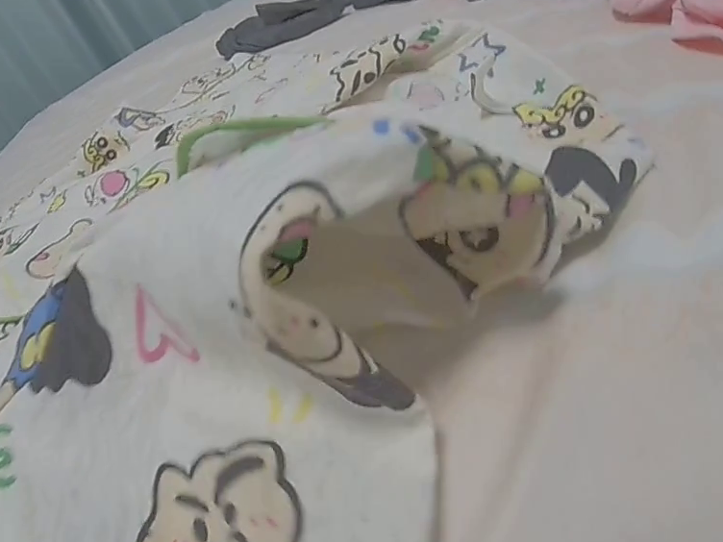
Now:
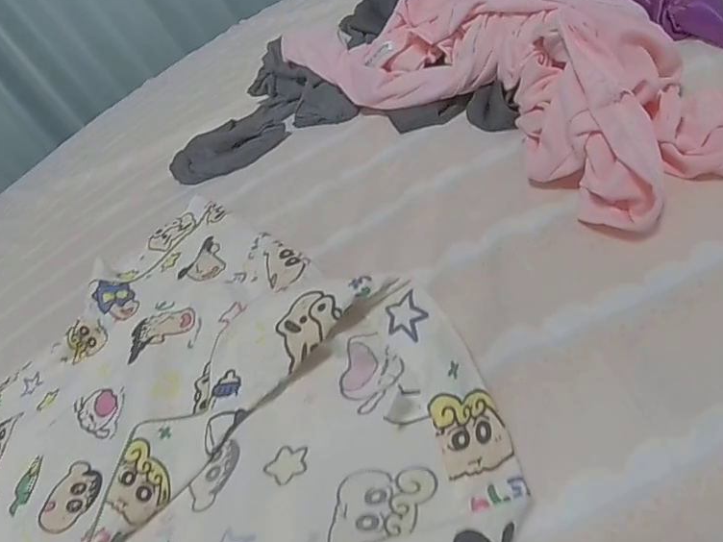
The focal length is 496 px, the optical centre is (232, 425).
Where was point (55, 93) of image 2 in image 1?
[113, 22]
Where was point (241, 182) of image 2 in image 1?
[292, 46]
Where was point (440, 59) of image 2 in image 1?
out of view
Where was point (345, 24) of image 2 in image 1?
out of view
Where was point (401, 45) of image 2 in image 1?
out of view
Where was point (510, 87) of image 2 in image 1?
out of view
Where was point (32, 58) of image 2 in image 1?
out of view
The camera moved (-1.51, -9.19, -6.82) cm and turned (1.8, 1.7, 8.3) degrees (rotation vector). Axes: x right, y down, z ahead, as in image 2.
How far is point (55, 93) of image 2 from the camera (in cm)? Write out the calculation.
Match in image 1: (113, 22)
Lens distortion: too large to triangulate
Depth: about 132.6 cm
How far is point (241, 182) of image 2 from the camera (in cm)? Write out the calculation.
Match in image 1: (292, 46)
Lens distortion: too large to triangulate
Depth: about 45.7 cm
